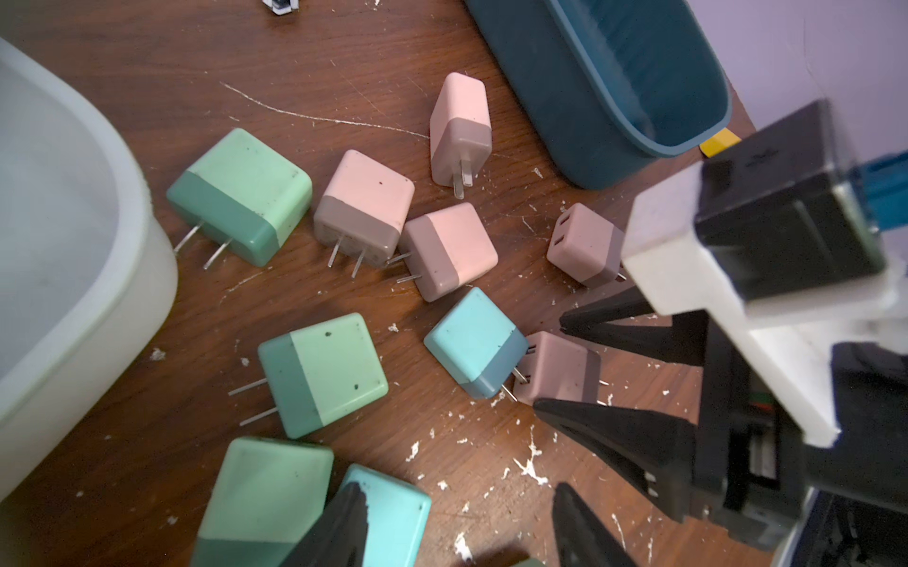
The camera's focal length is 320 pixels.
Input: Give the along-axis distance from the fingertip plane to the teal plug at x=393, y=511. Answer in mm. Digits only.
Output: 24
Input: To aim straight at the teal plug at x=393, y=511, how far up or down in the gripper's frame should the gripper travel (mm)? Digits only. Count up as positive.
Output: -47
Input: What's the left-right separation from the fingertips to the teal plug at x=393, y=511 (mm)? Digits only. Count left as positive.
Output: +26
